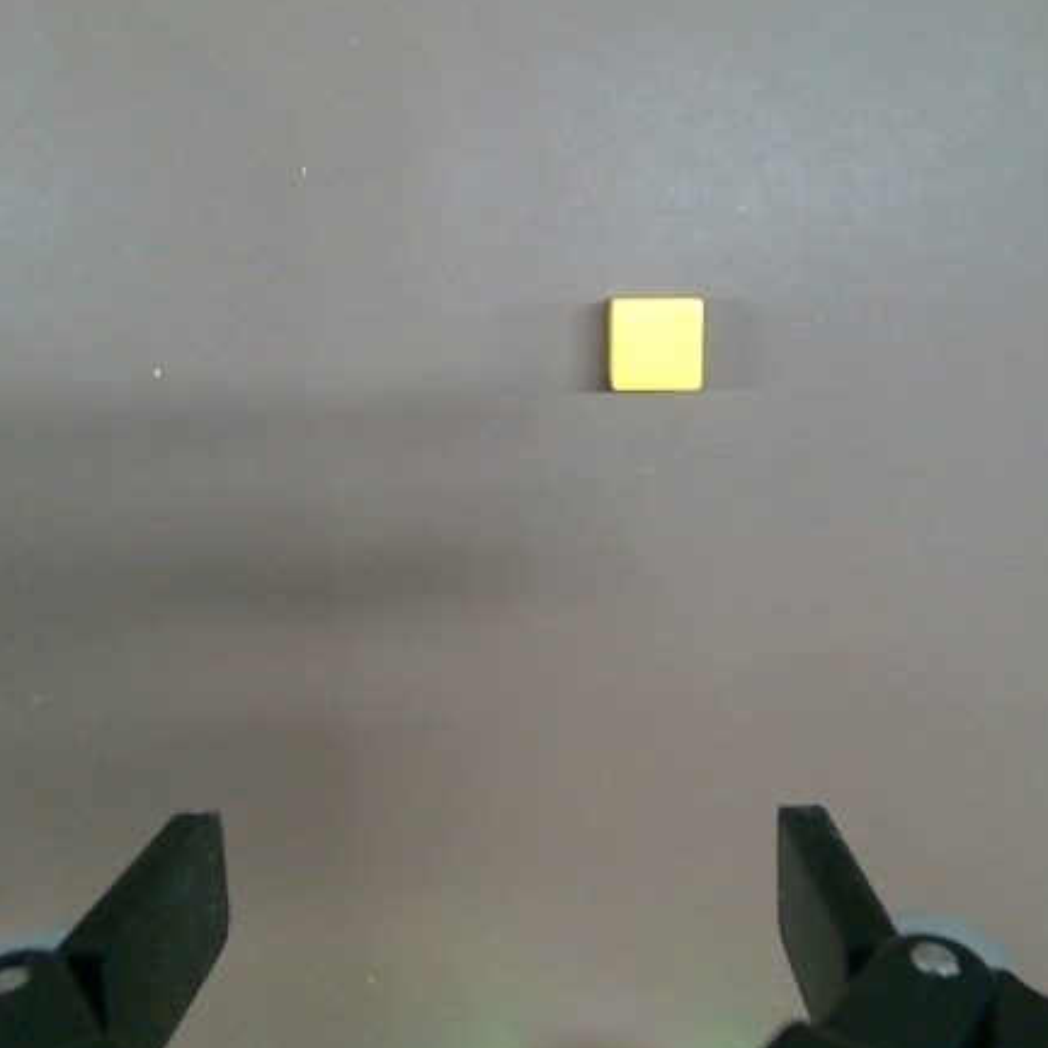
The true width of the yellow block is 5.1 centimeters.
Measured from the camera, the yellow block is 51.6 centimeters away.
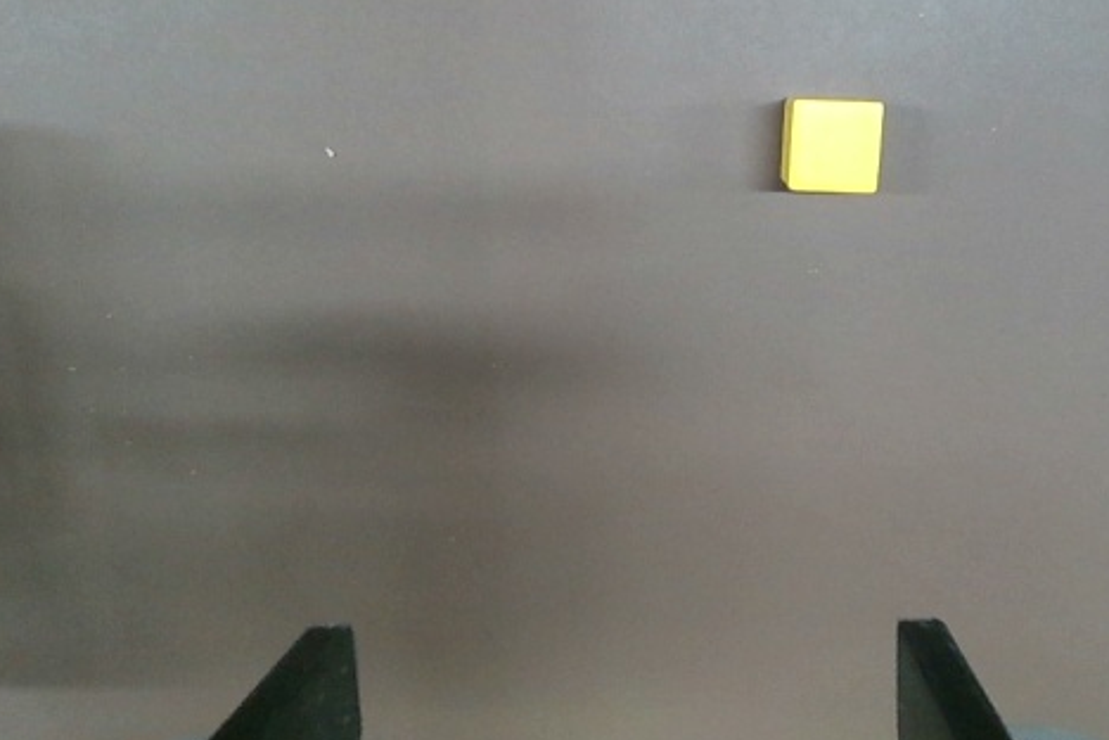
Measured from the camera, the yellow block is 50.7 centimeters away.
